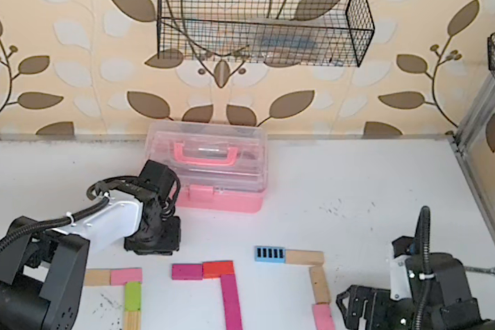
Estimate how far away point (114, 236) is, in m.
0.689
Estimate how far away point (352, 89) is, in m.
1.153
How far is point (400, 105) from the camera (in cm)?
119.2
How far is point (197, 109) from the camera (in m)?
1.191
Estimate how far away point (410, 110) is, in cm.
119.3
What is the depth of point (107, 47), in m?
1.053
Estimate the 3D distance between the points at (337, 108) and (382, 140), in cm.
14.8
